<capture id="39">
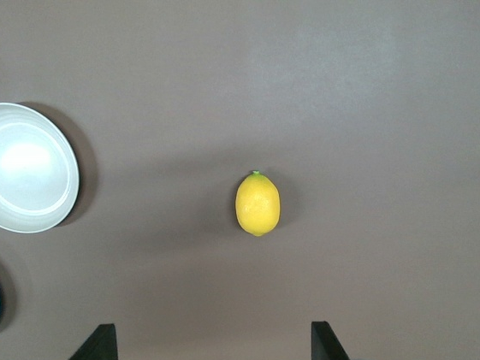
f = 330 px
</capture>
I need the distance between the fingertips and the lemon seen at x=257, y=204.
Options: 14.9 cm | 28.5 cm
28.5 cm
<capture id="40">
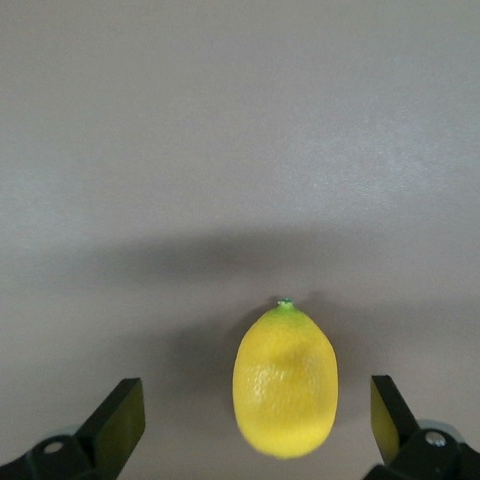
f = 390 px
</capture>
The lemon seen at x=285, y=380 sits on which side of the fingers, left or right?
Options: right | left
right
